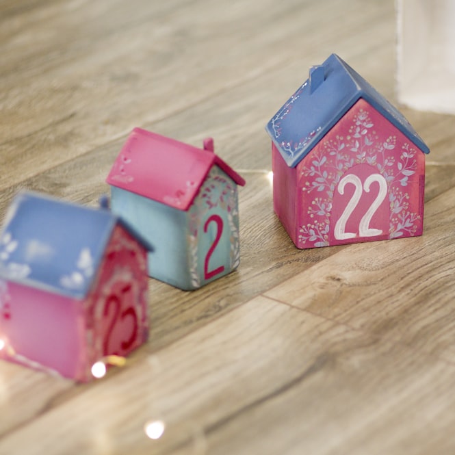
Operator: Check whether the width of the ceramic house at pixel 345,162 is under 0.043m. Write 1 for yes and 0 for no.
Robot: 0
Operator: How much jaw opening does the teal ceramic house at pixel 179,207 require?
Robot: 0.057m
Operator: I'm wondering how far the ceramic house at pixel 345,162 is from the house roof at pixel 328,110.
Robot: 0.029m
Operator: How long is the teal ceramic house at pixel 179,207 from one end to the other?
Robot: 0.084m
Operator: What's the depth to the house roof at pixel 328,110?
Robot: 0.764m
